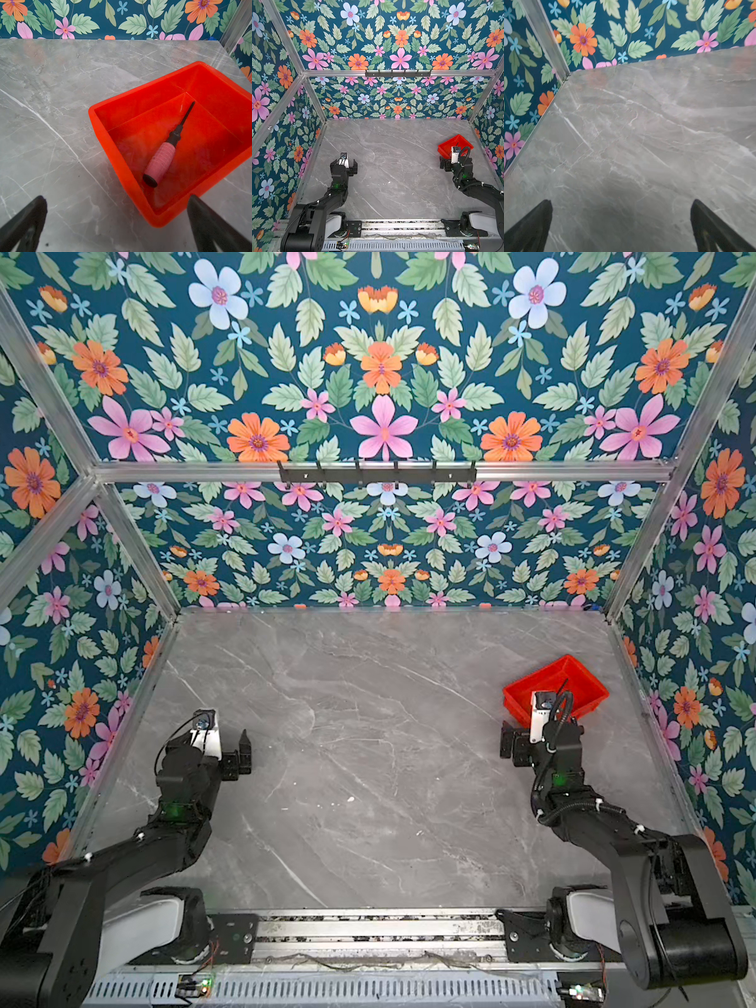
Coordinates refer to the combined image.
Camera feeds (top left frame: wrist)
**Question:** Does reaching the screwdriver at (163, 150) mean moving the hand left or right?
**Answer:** Right

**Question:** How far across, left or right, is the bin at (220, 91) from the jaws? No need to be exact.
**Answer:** 16 cm to the right

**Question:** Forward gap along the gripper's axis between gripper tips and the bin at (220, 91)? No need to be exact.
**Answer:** 14 cm

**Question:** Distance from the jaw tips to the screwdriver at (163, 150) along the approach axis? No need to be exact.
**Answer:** 8 cm

